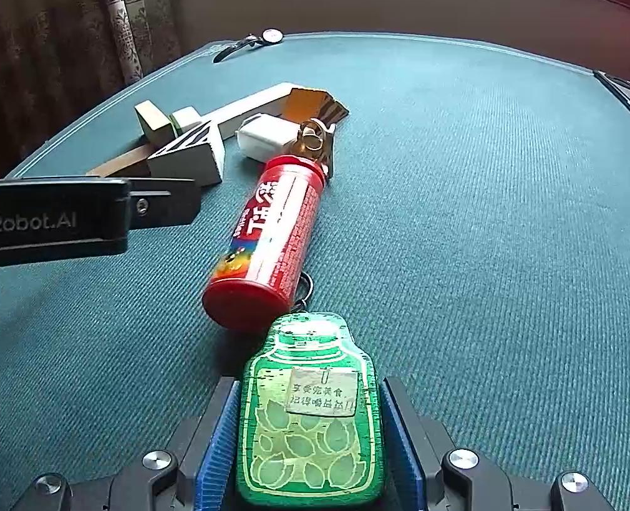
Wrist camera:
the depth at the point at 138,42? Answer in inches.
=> 29.9
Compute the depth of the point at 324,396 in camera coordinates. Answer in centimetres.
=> 10.4
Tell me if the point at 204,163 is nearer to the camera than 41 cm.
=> Yes.
